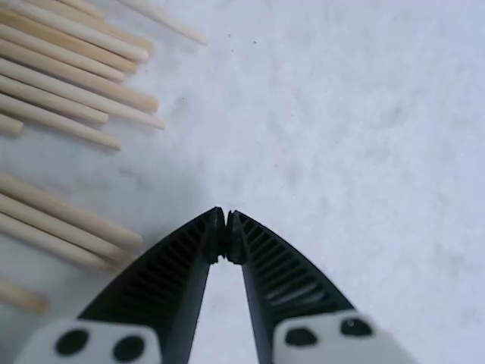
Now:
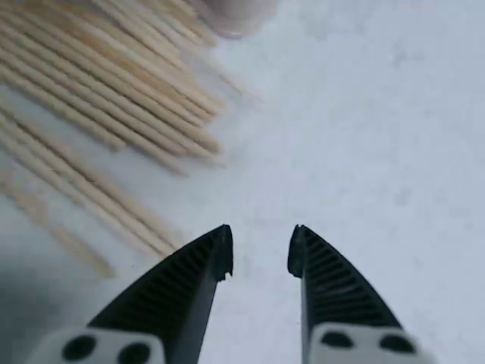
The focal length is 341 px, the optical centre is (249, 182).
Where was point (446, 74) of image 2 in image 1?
out of view
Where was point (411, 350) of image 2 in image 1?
on the gripper
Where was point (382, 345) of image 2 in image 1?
on the gripper
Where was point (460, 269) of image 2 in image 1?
out of view
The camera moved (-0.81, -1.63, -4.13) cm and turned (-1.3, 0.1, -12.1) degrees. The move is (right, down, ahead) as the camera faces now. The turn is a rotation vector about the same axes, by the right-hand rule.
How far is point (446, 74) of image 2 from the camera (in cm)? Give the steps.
Same point in image 1: out of view, so can't triangulate
Depth: about 23.5 cm
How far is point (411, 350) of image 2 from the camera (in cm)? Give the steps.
Same point in image 1: it moves with the camera, so can't triangulate
Depth: about 7.5 cm
